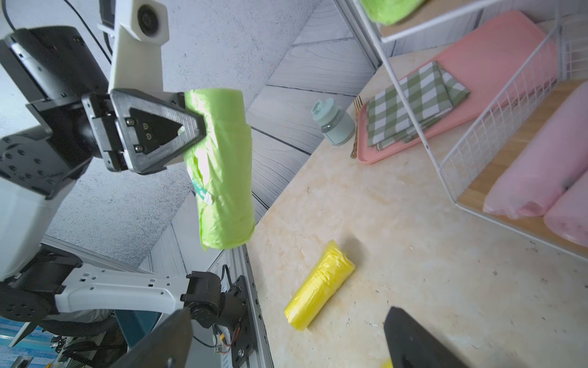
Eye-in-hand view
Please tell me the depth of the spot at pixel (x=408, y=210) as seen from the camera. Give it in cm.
The spot at pixel (x=408, y=210) lies at roughly 32.9 centimeters from the camera.
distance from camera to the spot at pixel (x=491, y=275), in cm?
The depth at the spot at pixel (x=491, y=275) is 22.4 centimeters.
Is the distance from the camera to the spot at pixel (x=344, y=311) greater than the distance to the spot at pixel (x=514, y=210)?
yes
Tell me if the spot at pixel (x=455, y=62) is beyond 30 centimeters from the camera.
yes
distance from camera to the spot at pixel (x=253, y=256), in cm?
In this image, the depth of the spot at pixel (x=253, y=256) is roughly 59.7 centimeters.
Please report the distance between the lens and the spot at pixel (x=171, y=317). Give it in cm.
The camera is separated from the spot at pixel (x=171, y=317) by 8.5 centimeters.
